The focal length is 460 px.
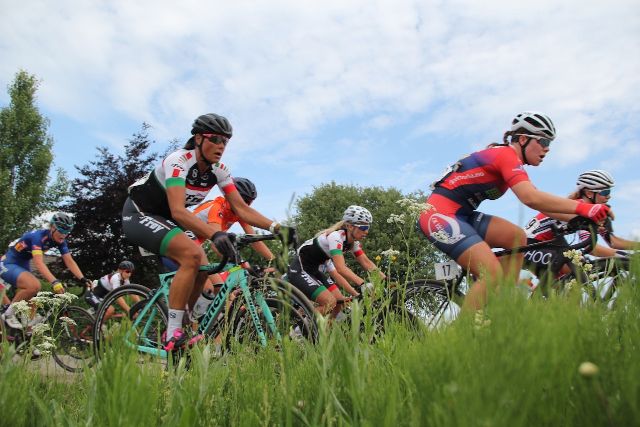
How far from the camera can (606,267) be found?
2.25m

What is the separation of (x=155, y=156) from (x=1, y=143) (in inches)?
508

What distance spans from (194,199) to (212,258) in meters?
25.6

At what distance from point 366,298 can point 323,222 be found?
108 feet

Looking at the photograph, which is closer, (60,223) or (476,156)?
(476,156)

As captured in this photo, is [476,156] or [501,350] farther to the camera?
[476,156]

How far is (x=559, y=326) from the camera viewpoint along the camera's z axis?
1020 mm

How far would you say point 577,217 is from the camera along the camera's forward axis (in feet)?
15.6

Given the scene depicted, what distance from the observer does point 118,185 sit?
27.5 metres

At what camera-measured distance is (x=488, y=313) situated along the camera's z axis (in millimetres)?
1085

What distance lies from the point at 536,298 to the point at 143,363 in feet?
3.67

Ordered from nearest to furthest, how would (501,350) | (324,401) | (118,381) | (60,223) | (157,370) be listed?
(501,350) < (118,381) < (324,401) < (157,370) < (60,223)

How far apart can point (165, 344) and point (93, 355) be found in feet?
10.5

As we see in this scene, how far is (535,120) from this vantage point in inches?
184

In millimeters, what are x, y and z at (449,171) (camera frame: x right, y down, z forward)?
(1342, -434, 4746)

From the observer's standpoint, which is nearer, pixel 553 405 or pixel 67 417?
pixel 553 405

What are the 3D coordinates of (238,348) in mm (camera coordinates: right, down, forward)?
(-451, 742, 2531)

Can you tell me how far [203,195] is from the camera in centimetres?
525

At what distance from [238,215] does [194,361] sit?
312 centimetres

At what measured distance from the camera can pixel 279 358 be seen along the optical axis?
6.65ft

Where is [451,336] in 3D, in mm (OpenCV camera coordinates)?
(291, 271, 1014)

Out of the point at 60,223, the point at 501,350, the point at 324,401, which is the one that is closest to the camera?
the point at 501,350

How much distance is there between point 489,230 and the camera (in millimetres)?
4848
